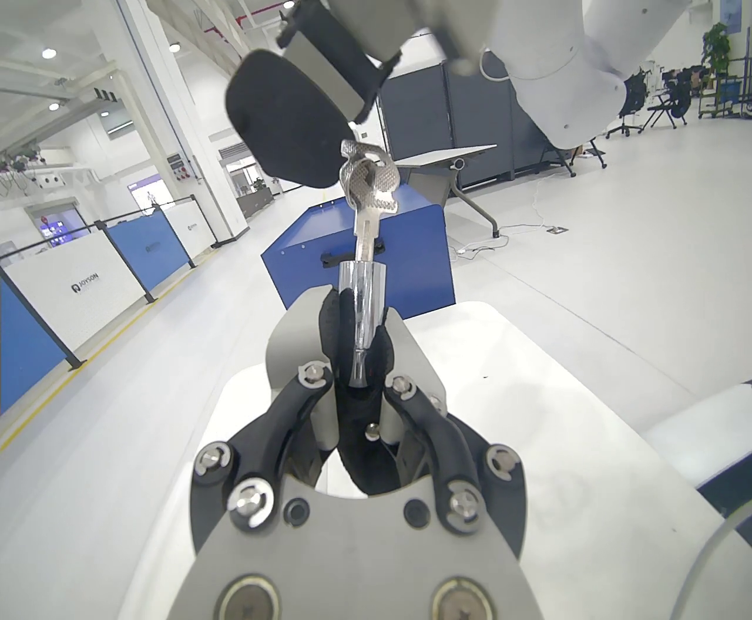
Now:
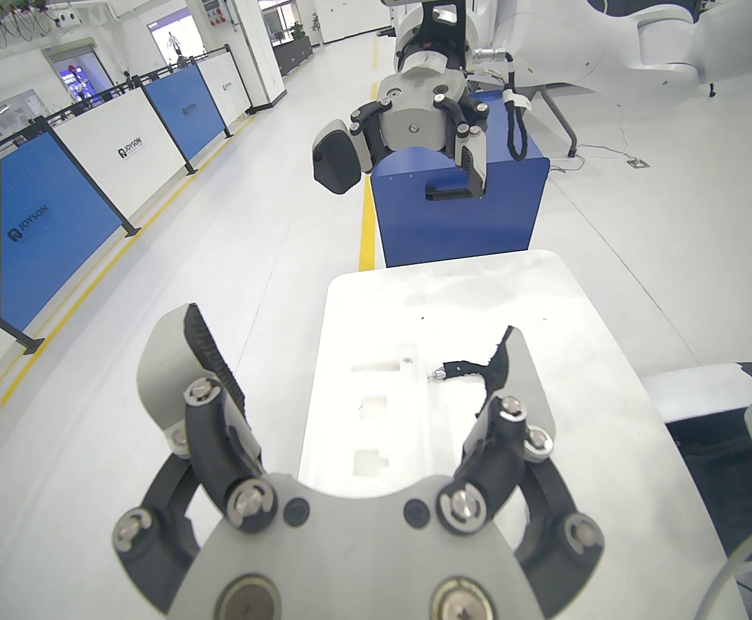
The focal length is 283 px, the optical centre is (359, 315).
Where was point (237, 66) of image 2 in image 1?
[202, 210]
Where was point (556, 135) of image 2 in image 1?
[478, 224]
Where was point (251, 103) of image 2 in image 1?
[216, 239]
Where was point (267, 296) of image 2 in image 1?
[206, 415]
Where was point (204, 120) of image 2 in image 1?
[168, 254]
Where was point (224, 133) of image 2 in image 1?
[188, 265]
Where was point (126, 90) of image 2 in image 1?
[87, 233]
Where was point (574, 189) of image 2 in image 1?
[506, 261]
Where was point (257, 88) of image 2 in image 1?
[221, 226]
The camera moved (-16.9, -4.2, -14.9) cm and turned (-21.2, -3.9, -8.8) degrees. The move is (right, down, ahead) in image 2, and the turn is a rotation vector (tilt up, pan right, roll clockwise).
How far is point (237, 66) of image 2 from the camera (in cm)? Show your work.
In image 1: (202, 210)
Lens distortion: too large to triangulate
Estimated depth ≈ 475.3 cm
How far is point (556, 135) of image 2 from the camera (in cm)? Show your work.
In image 1: (478, 224)
Lens distortion: too large to triangulate
Estimated depth ≈ 241.0 cm
